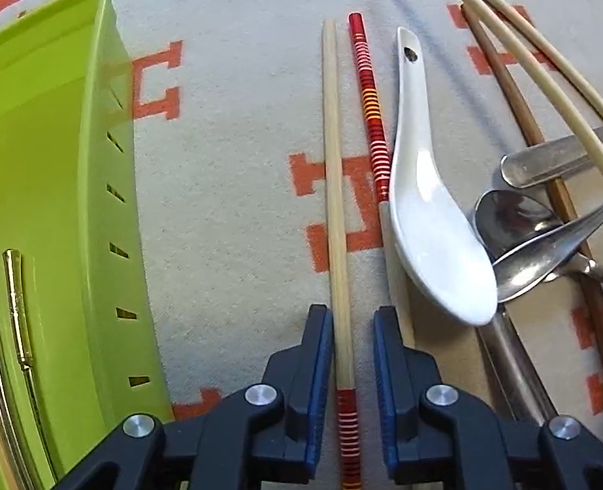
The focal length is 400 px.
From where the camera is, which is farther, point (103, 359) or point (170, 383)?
point (170, 383)

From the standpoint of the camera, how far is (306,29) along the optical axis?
0.530 ft

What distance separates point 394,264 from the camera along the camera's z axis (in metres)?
0.133

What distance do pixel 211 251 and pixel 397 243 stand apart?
2.57 inches

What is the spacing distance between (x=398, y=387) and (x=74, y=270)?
5.00 inches

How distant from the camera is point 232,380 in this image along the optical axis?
5.13 inches

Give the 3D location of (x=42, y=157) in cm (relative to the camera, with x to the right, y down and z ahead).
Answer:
(-12.1, -3.7, 15.5)

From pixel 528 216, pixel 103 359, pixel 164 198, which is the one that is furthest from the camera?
pixel 164 198

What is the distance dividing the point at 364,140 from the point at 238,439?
113 mm

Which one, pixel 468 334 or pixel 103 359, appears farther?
pixel 468 334

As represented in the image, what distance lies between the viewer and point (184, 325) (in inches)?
5.35

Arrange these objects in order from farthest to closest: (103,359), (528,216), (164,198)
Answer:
(164,198)
(528,216)
(103,359)

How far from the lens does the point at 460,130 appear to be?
0.472ft

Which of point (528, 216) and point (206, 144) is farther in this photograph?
point (206, 144)

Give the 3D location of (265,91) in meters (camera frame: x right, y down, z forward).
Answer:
(-0.016, -0.062, 0.155)

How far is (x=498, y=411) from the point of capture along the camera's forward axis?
0.389 feet

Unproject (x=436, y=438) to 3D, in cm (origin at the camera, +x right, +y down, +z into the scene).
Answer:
(2.6, 4.0, 7.2)

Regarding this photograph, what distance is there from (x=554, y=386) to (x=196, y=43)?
207 millimetres

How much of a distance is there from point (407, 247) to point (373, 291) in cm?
2.3

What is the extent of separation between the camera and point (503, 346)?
120 mm

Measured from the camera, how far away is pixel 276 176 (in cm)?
14.6

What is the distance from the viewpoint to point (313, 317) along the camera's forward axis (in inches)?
4.61

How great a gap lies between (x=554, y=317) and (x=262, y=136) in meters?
0.130
